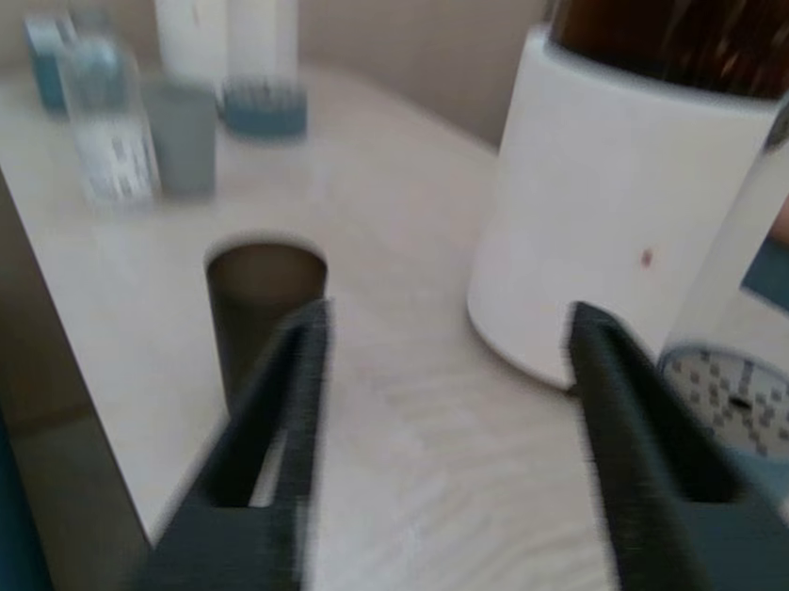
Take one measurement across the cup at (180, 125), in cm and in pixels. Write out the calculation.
Actual size ~ 12.3 cm
Edges: (180, 83), (180, 197)
Apparent size = 197 - 83 = 114 px
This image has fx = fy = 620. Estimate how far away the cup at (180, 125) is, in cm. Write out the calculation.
Depth = focal length * actual size / apparent size = 620 * 12.3 / 114 = 66.9 cm
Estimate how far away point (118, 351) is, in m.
0.488
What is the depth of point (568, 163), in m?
0.410
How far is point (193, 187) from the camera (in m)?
0.698
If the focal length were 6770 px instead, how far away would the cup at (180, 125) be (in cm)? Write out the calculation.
Depth = focal length * actual size / apparent size = 6770 * 12.3 / 114 = 730.4 cm
